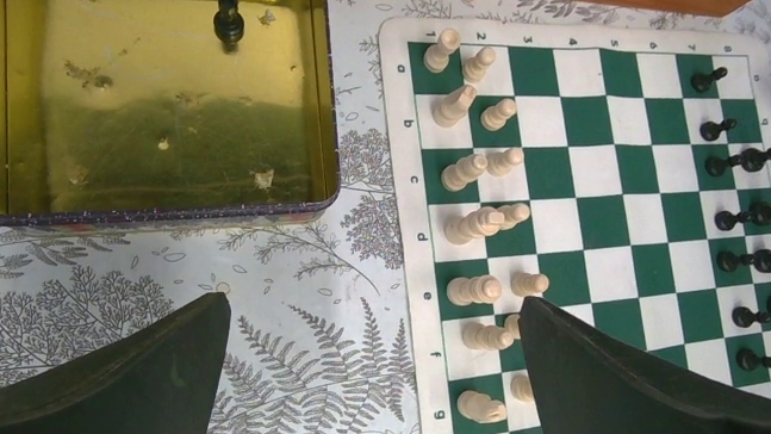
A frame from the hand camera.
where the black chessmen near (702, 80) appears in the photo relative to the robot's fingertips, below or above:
above
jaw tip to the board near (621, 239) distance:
275mm
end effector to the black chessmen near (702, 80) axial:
269mm
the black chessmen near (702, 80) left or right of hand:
right
